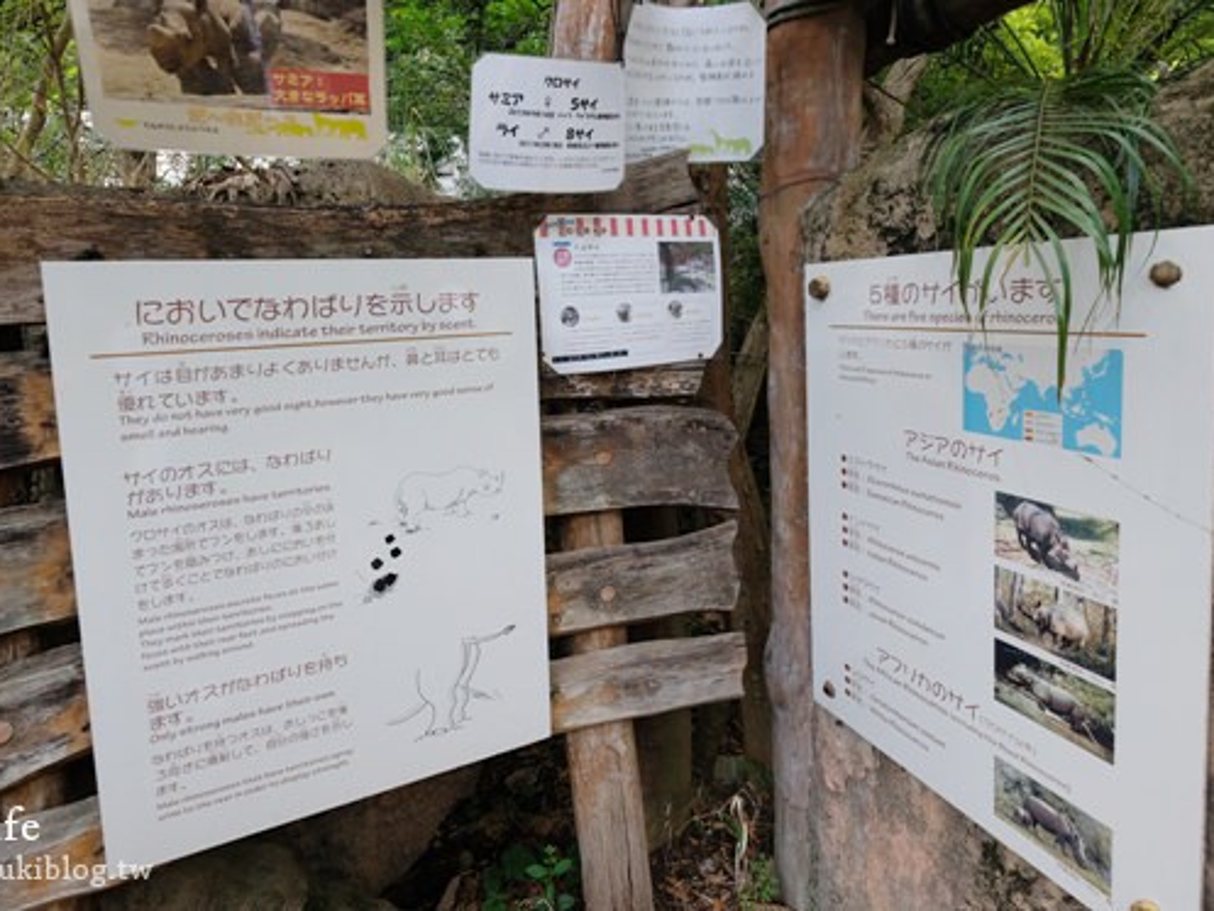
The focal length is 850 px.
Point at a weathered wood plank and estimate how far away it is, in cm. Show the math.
Location: (646, 680)
Edges: (555, 697), (743, 660)
Apparent span = √((743 − 555)² + (697 − 660)²) = 192 px
True span ≈ 31.8 cm
Depth = focal length × true span ÷ apparent span = 850 × 31.8 ÷ 192 = 140.8 cm
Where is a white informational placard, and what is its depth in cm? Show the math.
Location: (296, 533)
Edges: (267, 826), (321, 264)
Apparent span = √((321 − 267)² + (826 − 264)²) = 565 px
True span ≈ 76.9 cm
Depth = focal length × true span ÷ apparent span = 850 × 76.9 ÷ 565 = 115.7 cm
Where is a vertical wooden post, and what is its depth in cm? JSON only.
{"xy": [602, 746], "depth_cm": 141.2}
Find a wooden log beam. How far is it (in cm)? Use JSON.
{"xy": [790, 191], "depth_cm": 145.7}
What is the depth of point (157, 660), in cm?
110.5
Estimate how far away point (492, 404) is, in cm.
126.8
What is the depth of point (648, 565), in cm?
140.6
